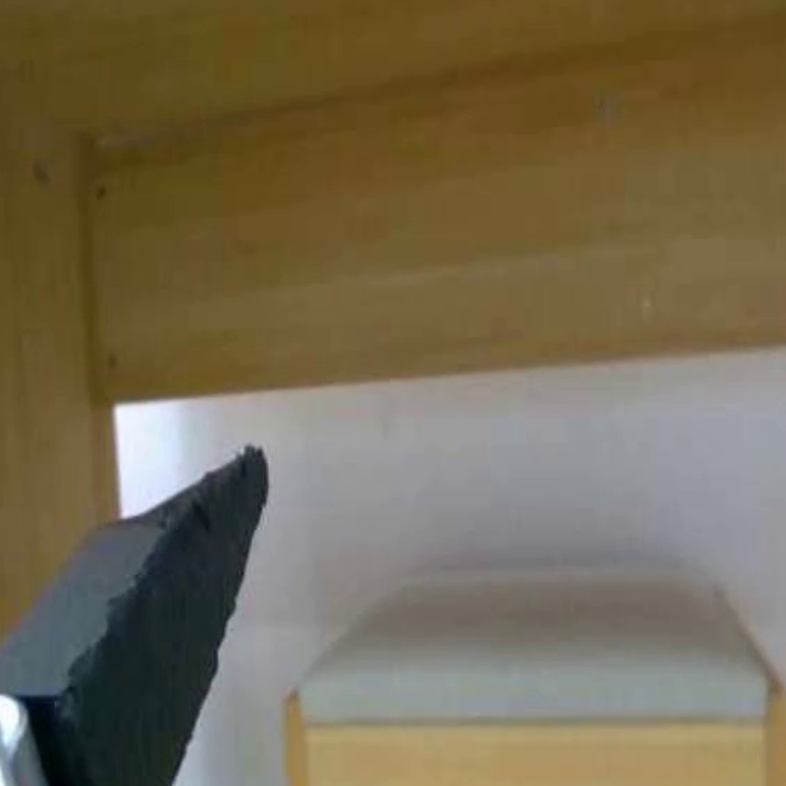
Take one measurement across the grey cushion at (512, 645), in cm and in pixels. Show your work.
Real size: about 30.9 cm
Edge pixels: (331, 647), (751, 644)
Apparent size = sqrt((751 - 331)^2 + (647 - 644)^2) = 420 px
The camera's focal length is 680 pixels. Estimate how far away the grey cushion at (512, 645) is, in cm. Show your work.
Depth = focal length * real size / apparent size = 680 * 30.9 / 420 = 50.0 cm
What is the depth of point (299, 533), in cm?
78.3
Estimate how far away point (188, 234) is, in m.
0.678
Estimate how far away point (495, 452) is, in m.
0.726
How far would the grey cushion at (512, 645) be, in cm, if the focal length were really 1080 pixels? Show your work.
Depth = focal length * real size / apparent size = 1080 * 30.9 / 420 = 79.5 cm
